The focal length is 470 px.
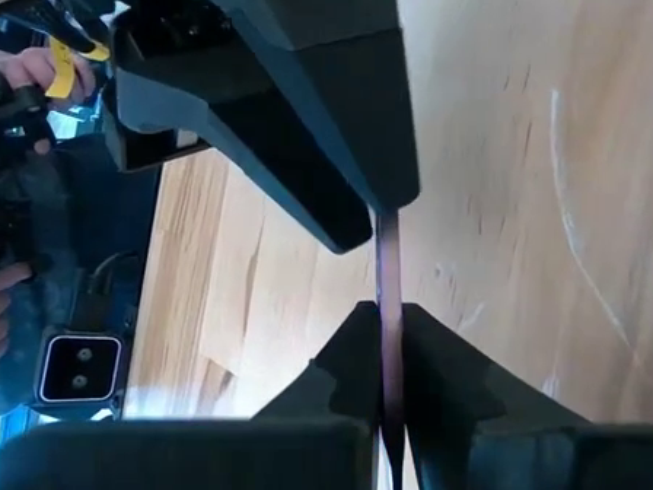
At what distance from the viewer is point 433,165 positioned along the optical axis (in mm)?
159

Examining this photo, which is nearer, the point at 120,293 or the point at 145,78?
the point at 145,78

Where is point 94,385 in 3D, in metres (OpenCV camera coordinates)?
(-0.155, 0.094, 0.322)

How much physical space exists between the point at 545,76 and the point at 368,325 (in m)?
0.093

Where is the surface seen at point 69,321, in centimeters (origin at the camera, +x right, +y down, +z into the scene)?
(-17.5, 5.2, 32.9)

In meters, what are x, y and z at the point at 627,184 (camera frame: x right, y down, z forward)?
(0.073, -0.015, 0.112)

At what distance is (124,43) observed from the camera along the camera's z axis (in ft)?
0.427

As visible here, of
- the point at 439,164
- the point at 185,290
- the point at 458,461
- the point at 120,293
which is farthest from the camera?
the point at 120,293

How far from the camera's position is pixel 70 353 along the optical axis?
12.49 inches

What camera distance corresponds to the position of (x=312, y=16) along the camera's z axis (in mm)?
90

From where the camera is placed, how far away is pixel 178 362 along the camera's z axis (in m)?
0.286

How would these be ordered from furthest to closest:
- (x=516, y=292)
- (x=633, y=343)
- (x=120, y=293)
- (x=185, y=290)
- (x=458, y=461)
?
(x=120, y=293) > (x=185, y=290) > (x=516, y=292) > (x=633, y=343) > (x=458, y=461)

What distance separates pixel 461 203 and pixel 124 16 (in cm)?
11.0

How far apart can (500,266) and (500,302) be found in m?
0.010

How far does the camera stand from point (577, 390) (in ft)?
0.376

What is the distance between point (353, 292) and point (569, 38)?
4.25 inches

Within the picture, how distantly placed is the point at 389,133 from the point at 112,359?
299 mm

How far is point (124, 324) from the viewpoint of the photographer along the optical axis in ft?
1.116

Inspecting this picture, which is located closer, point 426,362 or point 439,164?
point 426,362

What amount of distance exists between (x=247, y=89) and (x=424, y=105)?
0.070 m

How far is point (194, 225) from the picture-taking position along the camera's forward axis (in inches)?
11.52

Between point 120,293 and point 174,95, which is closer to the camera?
point 174,95

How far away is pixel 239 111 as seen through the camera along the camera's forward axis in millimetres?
119
